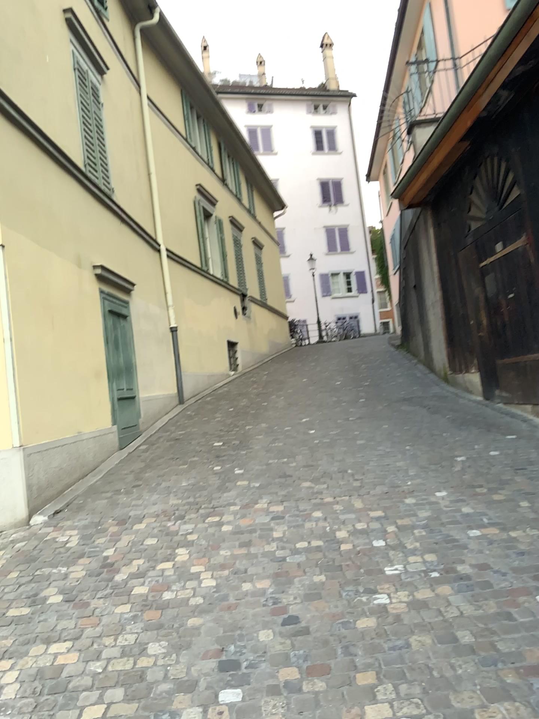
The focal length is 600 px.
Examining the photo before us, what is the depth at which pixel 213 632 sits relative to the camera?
9.28 ft

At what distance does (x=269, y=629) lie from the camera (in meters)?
2.80

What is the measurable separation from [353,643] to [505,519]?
1.66m

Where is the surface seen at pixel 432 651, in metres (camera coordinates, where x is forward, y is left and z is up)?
(2.50, -0.67, -1.22)

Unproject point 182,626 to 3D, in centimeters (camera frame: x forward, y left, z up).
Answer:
(290, 43, -130)

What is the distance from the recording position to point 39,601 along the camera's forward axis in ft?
10.8

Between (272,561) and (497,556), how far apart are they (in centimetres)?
127

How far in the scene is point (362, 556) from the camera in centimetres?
351

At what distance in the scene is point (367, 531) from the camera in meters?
3.89

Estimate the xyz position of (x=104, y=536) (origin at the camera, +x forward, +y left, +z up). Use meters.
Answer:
(4.20, 1.17, -1.25)

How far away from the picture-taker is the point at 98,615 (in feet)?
10.1

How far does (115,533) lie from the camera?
423cm

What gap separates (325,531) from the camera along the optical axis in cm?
397

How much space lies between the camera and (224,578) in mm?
3377
